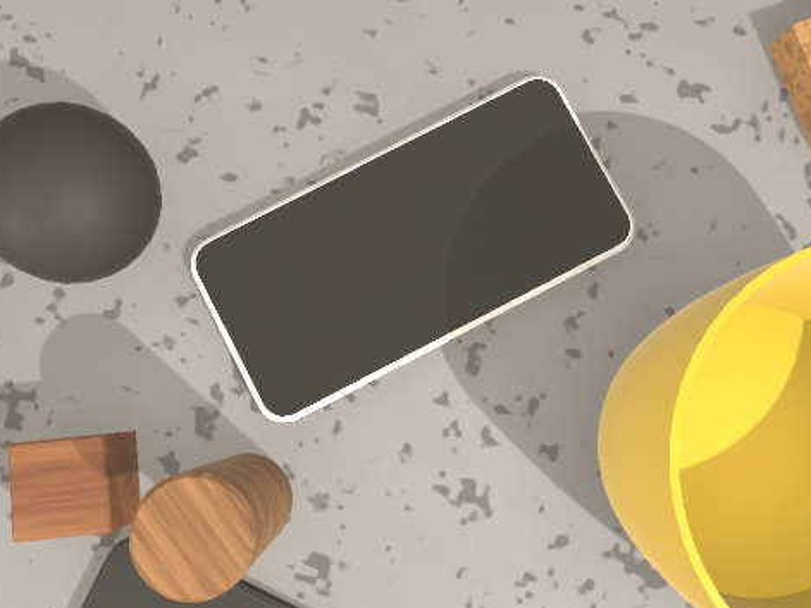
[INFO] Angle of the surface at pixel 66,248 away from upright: 37 deg
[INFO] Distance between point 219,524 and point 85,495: 7 centimeters
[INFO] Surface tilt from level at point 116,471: 89 deg
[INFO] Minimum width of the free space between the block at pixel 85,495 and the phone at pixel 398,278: 4 centimeters
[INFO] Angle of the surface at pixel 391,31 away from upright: 90 deg
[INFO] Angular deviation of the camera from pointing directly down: 8 deg
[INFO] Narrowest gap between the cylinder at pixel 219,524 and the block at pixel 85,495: 2 centimeters
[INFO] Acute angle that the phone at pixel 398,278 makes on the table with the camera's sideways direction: 28 deg
